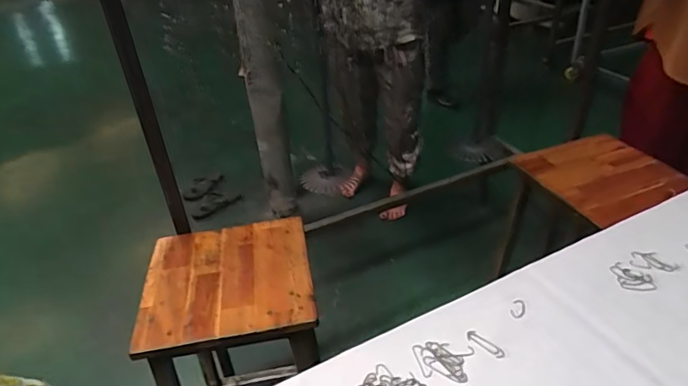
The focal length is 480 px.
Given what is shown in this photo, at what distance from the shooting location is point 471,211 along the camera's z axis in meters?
1.862

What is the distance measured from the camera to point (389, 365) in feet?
1.734

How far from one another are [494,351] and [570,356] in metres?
0.081

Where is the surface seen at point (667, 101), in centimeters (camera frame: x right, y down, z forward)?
(80.7, -22.8, 120.3)

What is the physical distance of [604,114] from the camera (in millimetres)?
1471

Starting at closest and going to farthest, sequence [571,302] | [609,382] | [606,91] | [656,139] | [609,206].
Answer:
[609,382] → [571,302] → [609,206] → [656,139] → [606,91]

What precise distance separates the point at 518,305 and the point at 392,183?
5.110 ft

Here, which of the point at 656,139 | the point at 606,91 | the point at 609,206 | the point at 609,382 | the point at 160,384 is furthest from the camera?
the point at 606,91

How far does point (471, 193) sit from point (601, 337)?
131.3 cm

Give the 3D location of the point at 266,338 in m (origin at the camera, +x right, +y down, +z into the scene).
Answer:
(-0.129, 0.243, 0.805)

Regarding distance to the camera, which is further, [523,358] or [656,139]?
[656,139]

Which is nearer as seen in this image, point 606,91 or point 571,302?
point 571,302

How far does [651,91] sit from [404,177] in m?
1.009

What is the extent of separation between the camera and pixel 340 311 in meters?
1.766

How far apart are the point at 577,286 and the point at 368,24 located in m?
1.153

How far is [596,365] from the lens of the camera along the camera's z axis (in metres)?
0.519

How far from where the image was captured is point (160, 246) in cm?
96.2

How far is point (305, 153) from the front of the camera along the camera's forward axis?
7.534 ft

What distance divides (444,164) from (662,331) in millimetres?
1419

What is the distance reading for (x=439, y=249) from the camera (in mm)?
1854

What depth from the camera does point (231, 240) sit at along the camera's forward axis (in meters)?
0.989

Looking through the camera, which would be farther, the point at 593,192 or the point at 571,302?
the point at 593,192

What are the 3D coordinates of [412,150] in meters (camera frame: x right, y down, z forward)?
(0.292, -0.182, 2.045)
